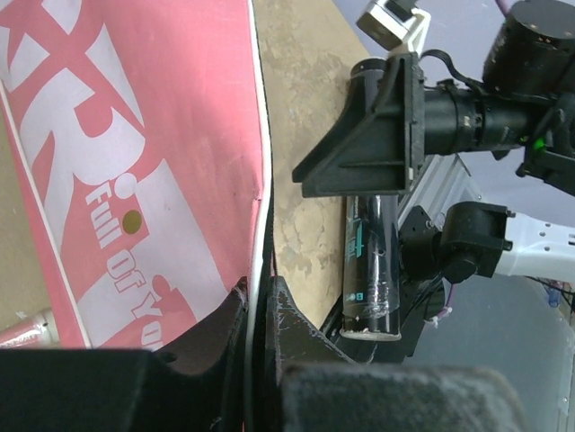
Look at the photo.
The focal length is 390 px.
closer to viewer pixel (459, 57) vs pixel (541, 24) = Pixel (541, 24).
distance camera to pixel (45, 390) = 3.1 cm.
distance camera to pixel (420, 80) = 28.8 cm.
distance between pixel (520, 93) and pixel (420, 80) = 8.2 cm.
additional distance pixel (547, 343) beyond pixel (520, 93) = 46.7 cm.
pixel (458, 194) depth (from camera) = 70.9 cm.
